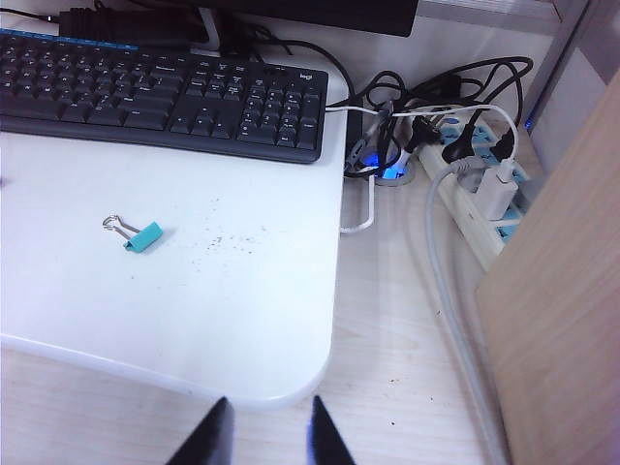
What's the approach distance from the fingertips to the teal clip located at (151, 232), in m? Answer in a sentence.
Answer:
Along the gripper's pointing direction, the teal clip located at (151, 232) lies ahead of the fingertips by 0.224 metres.
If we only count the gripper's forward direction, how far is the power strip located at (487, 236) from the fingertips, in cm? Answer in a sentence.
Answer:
In the gripper's forward direction, the gap from the tips to the power strip located at (487, 236) measures 30.6 centimetres.
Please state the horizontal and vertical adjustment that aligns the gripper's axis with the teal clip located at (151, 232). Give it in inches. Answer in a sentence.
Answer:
Move the gripper 4.8 inches to the left and 3.8 inches down.
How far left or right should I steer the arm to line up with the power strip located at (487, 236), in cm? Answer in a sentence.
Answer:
The lateral move that lines the hand up with the power strip located at (487, 236) is 17.0 centimetres to the right.
